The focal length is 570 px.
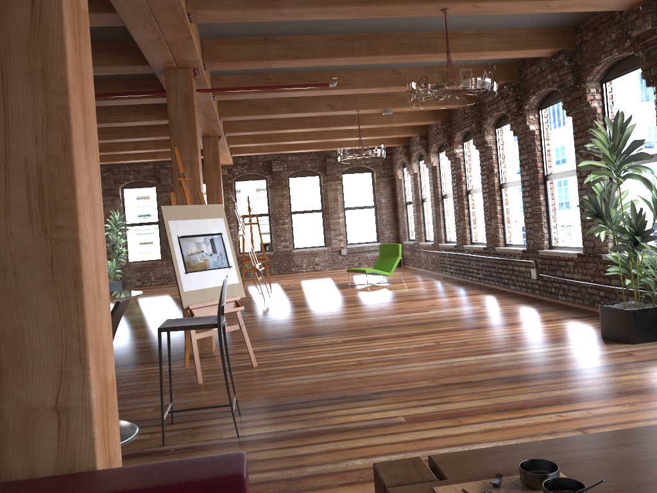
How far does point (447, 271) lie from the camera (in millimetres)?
11974

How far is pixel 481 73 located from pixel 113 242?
37.7ft

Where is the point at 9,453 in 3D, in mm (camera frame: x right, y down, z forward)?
(-957, 700, 1707)

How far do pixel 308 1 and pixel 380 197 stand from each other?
36.7 feet

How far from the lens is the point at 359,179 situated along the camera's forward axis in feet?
52.3

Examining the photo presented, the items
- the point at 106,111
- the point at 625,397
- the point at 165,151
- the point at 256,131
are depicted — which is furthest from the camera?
the point at 165,151

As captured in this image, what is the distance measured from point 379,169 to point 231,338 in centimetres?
971

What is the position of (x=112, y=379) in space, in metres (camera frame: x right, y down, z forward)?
(-0.75, 0.55, 1.98)

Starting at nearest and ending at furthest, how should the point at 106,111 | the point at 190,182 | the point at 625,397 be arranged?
the point at 625,397, the point at 190,182, the point at 106,111

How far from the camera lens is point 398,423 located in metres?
3.56

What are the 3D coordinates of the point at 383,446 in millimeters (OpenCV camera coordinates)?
(310, 1277, 3209)

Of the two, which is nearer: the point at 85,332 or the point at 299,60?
the point at 85,332

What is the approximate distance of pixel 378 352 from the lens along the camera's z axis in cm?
555

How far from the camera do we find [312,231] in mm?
15701

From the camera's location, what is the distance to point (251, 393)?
4.48 meters

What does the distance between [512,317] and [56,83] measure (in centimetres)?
612

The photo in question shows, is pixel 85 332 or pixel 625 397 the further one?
pixel 625 397

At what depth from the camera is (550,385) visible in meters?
4.08

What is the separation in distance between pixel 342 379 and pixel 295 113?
5532mm

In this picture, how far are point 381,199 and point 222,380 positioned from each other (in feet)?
37.1

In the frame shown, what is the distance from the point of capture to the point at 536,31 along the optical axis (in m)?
6.65

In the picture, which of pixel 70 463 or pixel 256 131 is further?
pixel 256 131

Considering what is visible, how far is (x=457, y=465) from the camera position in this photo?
1.63 meters
